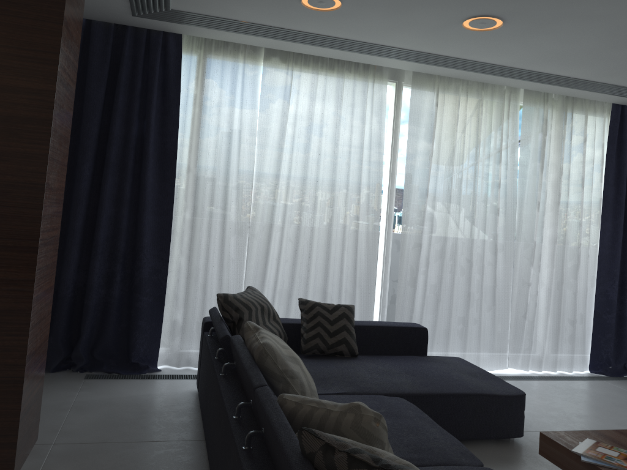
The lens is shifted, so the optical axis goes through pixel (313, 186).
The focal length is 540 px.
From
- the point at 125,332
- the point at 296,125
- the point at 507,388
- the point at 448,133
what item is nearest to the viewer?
the point at 507,388

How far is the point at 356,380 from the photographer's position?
10.2 feet

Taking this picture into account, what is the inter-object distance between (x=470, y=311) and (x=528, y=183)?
4.26 feet

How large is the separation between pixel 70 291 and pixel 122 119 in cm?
130

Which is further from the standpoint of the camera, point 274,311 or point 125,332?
point 125,332

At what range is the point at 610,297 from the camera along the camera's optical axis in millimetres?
5087

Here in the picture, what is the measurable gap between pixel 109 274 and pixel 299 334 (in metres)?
1.48

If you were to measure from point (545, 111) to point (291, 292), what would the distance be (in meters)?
2.86

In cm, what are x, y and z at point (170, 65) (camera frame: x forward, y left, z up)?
(413, 109, 93)

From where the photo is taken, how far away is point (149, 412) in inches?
127

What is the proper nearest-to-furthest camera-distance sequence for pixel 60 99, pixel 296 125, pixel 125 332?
1. pixel 60 99
2. pixel 125 332
3. pixel 296 125

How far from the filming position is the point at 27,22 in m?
2.39

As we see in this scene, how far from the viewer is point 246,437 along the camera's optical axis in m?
1.82

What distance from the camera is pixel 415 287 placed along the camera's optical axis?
457 cm

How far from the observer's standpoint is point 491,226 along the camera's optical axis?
483cm

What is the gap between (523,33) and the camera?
11.7 ft

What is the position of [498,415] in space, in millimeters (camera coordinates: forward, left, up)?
(3164, -1084, -1337)

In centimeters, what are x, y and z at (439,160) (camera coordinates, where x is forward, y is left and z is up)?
(471, -110, 23)

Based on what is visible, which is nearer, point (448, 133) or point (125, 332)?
point (125, 332)

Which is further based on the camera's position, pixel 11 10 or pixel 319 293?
pixel 319 293

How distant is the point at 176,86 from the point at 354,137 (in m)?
1.52

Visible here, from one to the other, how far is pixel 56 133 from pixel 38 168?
0.69ft

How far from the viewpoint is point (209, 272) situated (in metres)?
4.22
